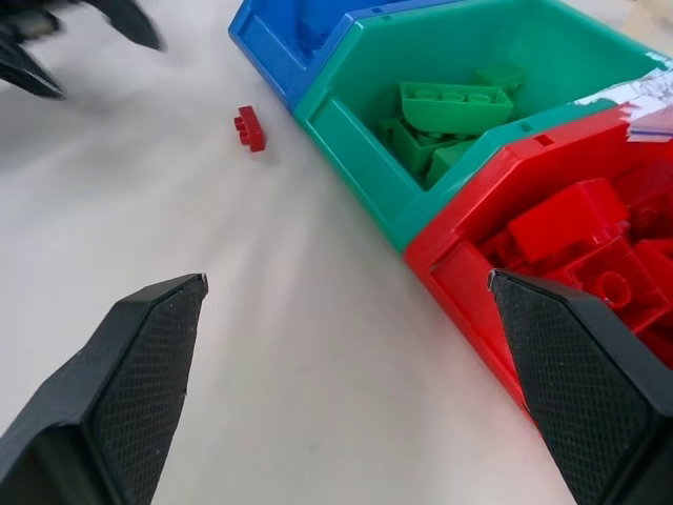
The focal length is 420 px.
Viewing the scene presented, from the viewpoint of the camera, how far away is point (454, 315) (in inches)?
7.17

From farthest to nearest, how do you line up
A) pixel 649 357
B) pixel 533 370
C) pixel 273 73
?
1. pixel 273 73
2. pixel 533 370
3. pixel 649 357

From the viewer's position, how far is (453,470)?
0.167 m

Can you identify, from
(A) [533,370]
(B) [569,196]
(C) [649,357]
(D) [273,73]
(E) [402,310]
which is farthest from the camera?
(D) [273,73]

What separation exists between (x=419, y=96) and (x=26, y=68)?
226 millimetres

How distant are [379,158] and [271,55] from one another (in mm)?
122

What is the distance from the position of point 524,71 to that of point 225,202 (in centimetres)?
22.3

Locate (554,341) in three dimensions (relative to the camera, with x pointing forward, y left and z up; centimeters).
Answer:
(7.6, -4.1, -1.7)

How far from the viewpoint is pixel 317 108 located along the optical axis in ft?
0.787

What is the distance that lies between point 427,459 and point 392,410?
0.076 feet

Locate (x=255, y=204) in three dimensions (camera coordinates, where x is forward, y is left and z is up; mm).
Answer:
(253, 46, 28)

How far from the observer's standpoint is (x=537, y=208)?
17.0cm

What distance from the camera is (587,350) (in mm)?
67

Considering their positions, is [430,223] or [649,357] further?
[430,223]

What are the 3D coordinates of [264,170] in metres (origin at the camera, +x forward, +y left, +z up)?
(0.271, 0.043, 0.052)

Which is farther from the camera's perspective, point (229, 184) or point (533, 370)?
point (229, 184)

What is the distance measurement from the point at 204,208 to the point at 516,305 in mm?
201

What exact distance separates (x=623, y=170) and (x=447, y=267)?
0.119 meters

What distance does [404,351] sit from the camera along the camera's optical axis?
0.649ft

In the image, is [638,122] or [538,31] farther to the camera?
[538,31]

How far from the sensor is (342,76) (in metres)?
0.235

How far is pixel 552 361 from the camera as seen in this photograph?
0.250ft

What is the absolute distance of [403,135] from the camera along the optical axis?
25.3 cm
